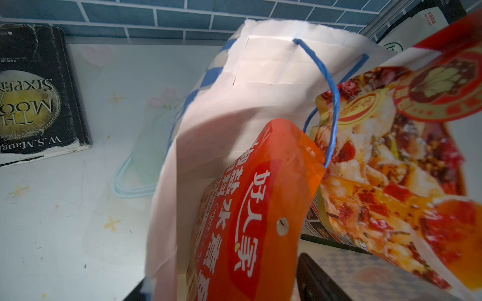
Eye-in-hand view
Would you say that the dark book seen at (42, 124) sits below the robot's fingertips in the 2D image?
no
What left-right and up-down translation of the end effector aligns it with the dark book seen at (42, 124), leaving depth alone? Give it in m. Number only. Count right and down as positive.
-0.296, -0.019
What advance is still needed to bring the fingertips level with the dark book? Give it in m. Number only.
0.194
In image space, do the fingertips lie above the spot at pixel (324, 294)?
yes
